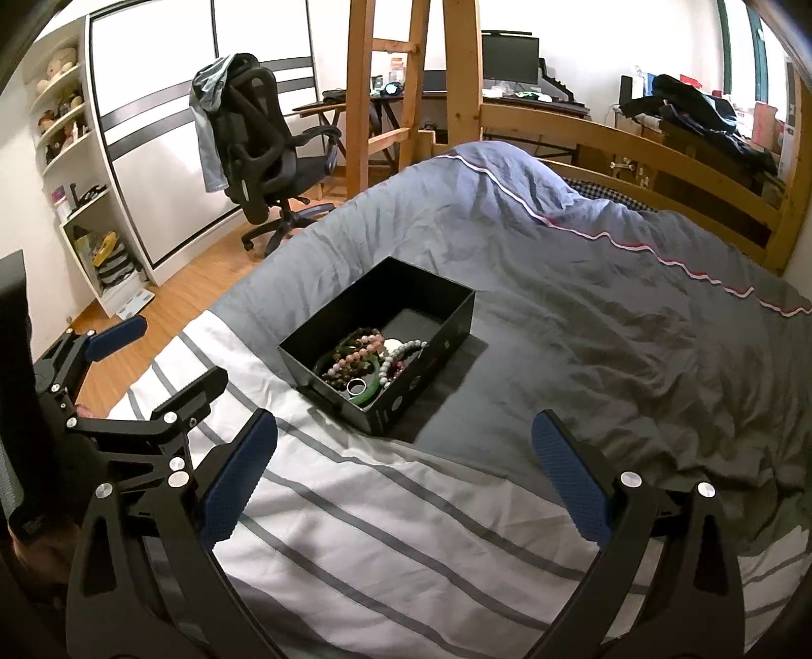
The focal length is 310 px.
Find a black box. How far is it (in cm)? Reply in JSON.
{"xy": [399, 298], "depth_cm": 40.0}
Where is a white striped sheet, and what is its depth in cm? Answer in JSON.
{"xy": [243, 557], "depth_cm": 17.4}
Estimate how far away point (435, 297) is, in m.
0.362
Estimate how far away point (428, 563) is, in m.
0.184
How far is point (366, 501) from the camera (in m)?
0.224
